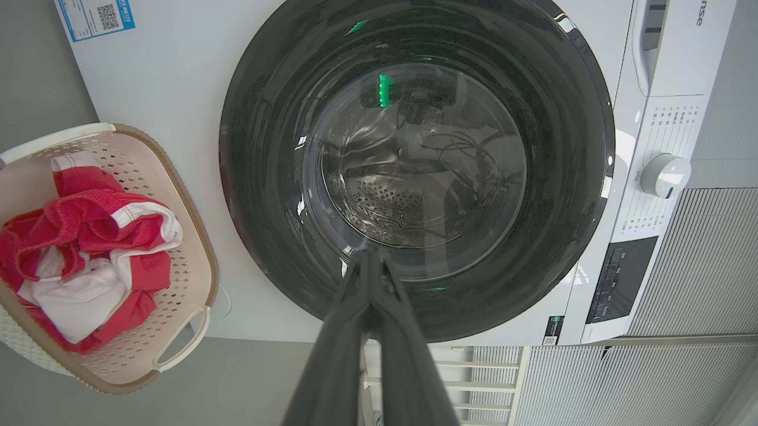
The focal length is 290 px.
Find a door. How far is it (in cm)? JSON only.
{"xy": [556, 236], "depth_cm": 33.0}
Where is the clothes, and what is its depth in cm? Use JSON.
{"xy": [83, 248], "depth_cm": 29.5}
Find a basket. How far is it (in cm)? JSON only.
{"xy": [195, 278], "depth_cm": 43.7}
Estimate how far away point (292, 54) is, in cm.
28.4
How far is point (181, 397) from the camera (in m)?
0.508
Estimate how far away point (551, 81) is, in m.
0.270
